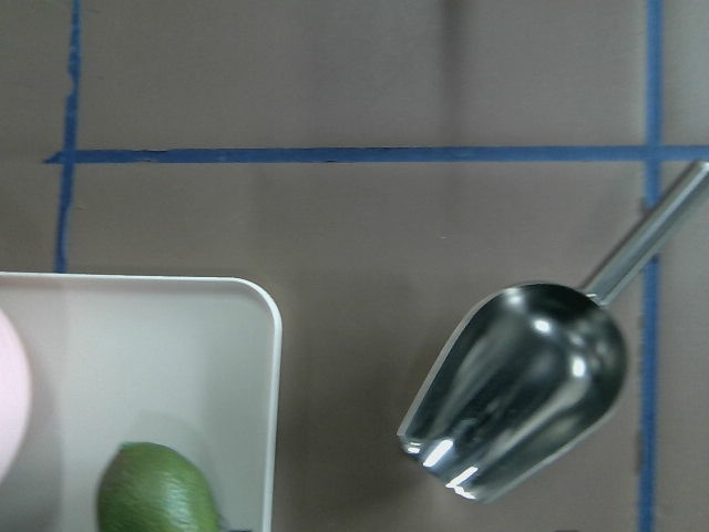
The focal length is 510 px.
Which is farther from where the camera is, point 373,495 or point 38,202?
point 38,202

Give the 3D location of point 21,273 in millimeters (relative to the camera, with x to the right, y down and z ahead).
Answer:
(-239, 6, 365)

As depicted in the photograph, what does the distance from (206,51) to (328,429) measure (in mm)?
276

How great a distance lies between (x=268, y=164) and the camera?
1.165 ft

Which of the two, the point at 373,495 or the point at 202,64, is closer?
the point at 373,495

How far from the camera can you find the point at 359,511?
33.9 cm

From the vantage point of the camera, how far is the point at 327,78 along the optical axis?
13.96 inches

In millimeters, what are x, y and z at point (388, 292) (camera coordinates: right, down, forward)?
(22, 19, 344)

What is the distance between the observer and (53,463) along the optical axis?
0.351 meters

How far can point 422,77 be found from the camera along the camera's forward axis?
13.74 inches

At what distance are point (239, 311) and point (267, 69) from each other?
0.170m

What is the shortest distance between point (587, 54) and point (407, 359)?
0.236m

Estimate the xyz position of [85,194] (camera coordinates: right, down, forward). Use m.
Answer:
(-0.193, -0.050, 0.365)

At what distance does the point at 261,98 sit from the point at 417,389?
22.6 cm

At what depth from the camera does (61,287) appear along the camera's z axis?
35.7 cm

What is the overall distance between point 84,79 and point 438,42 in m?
0.253

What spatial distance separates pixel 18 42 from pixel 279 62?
19.8cm

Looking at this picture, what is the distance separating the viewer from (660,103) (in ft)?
1.099

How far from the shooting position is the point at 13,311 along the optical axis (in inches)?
14.11

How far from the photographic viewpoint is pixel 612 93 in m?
0.338
